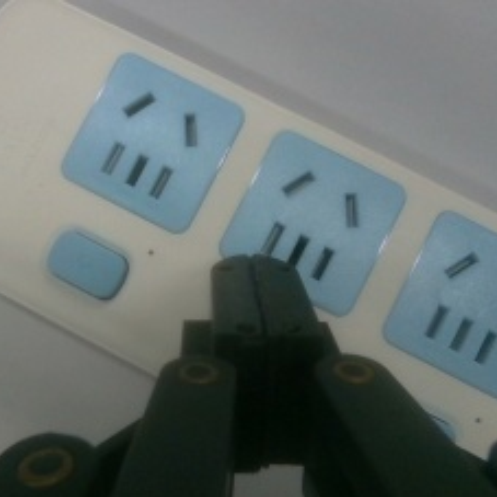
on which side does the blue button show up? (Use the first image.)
left

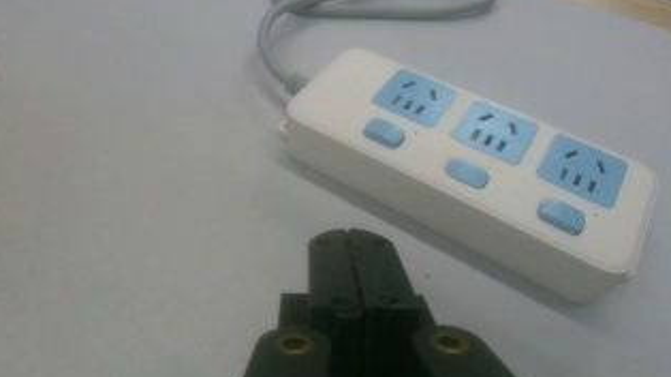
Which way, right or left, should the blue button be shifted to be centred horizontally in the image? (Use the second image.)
left

